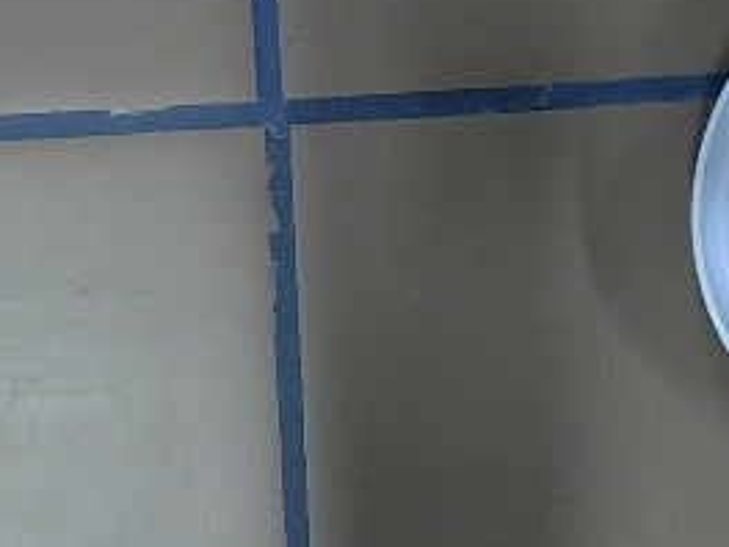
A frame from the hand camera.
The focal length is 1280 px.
[request] the depth at the point at (139,363)?
[reply] around 20 inches
[request] Please tell me the depth of the point at (531,186) as seen from the camera.
[reply] around 20 inches
[request] Along the viewing direction, how far away is the point at (142,111)?
[reply] around 19 inches
[request] Need depth of the point at (393,106) from the camera.
[reply] around 20 inches
[request] Can you tell how far the point at (697,332) is from the camera?
[reply] around 20 inches
